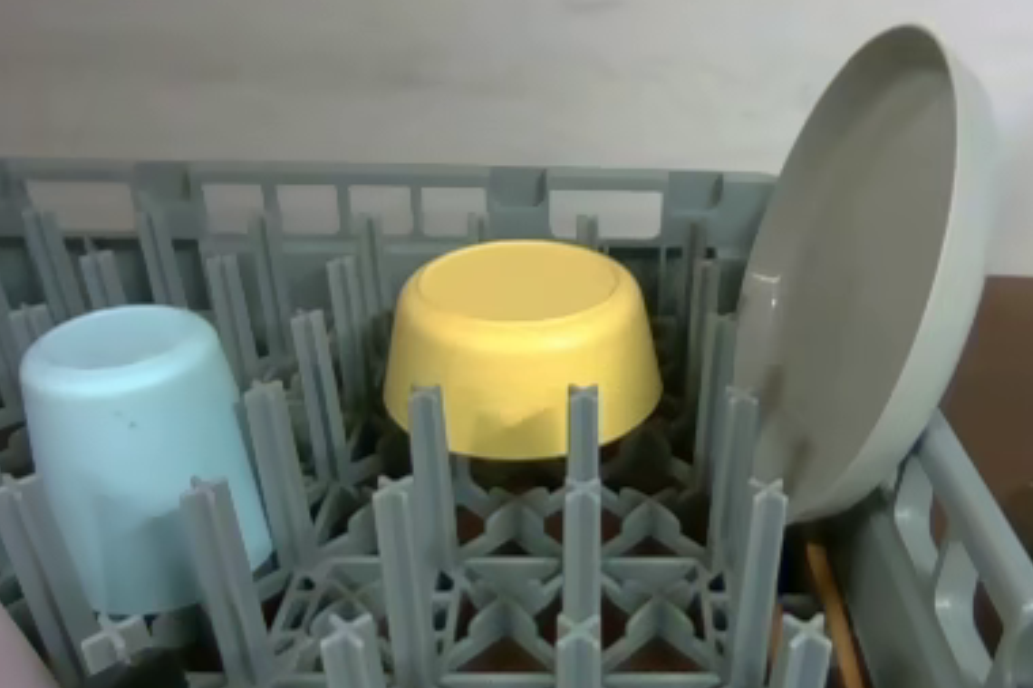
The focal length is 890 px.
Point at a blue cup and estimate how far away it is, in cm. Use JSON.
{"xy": [126, 373], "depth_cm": 25.9}
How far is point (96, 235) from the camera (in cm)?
45.9
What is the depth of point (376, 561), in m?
0.326
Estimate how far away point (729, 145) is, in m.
0.586
